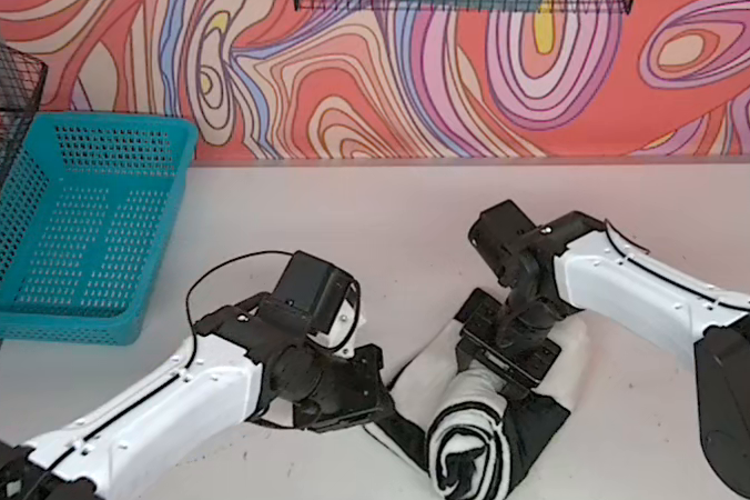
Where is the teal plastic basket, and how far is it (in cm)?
(72, 246), 112.9 cm
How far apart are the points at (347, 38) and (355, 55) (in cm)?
3.6
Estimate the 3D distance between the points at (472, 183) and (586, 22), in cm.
29.5
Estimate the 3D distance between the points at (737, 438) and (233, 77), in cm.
83.8
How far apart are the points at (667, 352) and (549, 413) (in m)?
0.307
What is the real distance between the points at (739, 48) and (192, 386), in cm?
90.1
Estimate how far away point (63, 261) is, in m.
1.114
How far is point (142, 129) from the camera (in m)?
1.141
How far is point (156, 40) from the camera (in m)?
1.101
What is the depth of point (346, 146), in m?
1.245
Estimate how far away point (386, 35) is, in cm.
110.7
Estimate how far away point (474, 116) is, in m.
1.210
